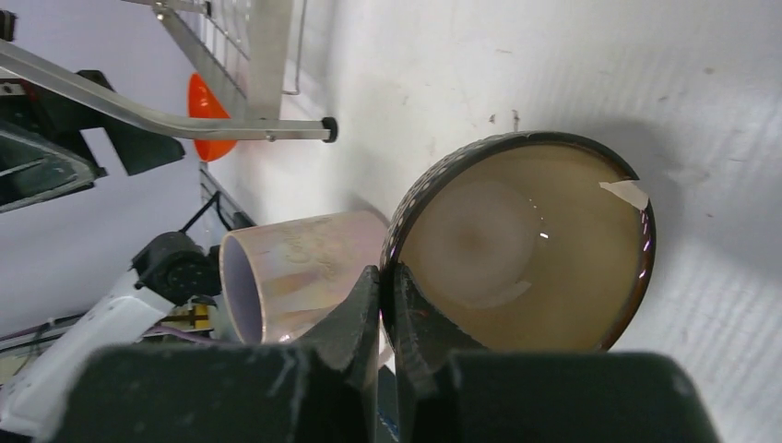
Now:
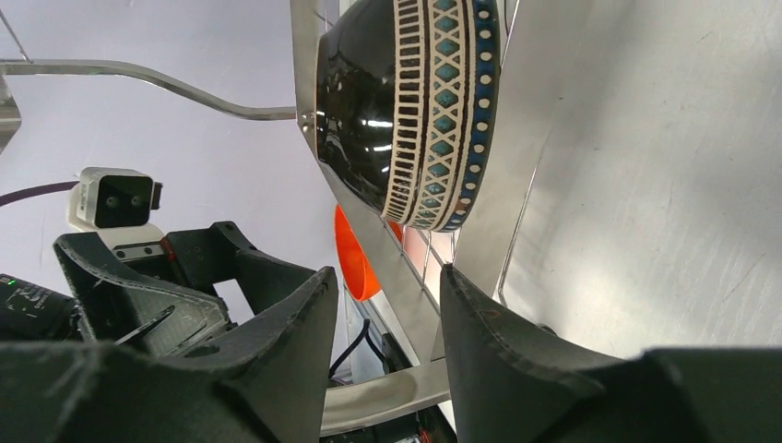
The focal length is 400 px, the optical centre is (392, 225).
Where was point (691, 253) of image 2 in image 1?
[383, 23]
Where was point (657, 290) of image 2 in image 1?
[374, 53]
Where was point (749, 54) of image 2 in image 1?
out of view
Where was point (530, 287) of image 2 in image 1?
[323, 94]
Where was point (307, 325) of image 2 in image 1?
on the gripper
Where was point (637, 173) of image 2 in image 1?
out of view
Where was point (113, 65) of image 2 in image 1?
out of view
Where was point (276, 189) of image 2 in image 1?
[129, 87]
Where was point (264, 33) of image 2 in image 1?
out of view
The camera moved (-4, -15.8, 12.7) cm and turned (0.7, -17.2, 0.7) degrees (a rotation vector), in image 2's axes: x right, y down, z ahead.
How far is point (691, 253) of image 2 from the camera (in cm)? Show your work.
Match in image 1: (383, 23)
Lens distortion: small
Without the rotation = (383, 23) rotated by (-0.7, 17.2, -0.7) degrees = (503, 21)
Disparity in y = 21 − 253 = -232 px
Pixels from centre = 21 − 225 = -204 px
Depth = (focal length × move down − pixels from centre × move ahead) / disparity = (400 × (-15.8) − (-204) × 12.7) / (-232) = (-6320 − (-2590.8)) / (-232) = -3729.2 / (-232) = 16.1 cm
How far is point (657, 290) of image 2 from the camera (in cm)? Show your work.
Match in image 1: (374, 53)
Lens distortion: small
Without the rotation = (374, 53) rotated by (-0.7, 17.2, -0.7) degrees = (494, 53)
Disparity in y = 53 − 290 = -237 px
Pixels from centre = 53 − 225 = -172 px
Depth = (focal length × move down − pixels from centre × move ahead) / disparity = (400 × (-15.8) − (-172) × 12.7) / (-237) = (-6320 − (-2184.4)) / (-237) = -4135.6 / (-237) = 17.4 cm
